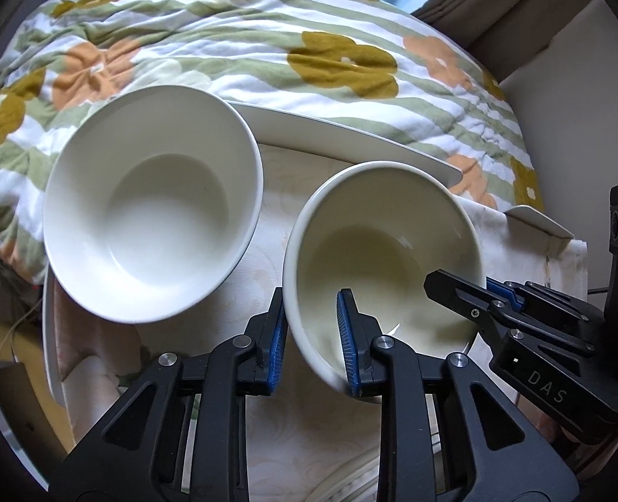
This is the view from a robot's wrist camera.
the white bowl seen at (152, 204) z-depth (cm): 13
cream bowl pixel: (386, 268)
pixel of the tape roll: Not found.
